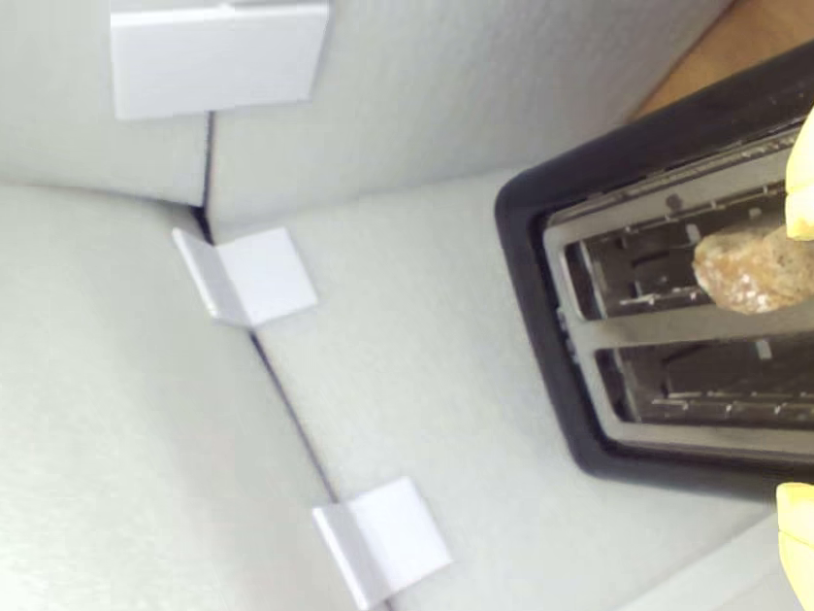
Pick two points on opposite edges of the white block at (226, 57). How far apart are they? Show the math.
Physical size ≈ 11.7 cm
Edge pixels: (113, 66), (321, 51)
Size in the image = √((321 − 113)² + (66 − 51)²) = 209 px
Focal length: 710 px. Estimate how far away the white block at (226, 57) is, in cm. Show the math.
Distance from the camera = focal length × physical size / size in the image = 710 × 11.7 / 209 = 39.7 cm
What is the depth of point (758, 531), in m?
0.62
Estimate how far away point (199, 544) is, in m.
0.40
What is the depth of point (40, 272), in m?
0.42
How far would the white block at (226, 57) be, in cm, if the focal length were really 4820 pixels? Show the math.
Distance from the camera = focal length × physical size / size in the image = 4820 × 11.7 / 209 = 269.8 cm
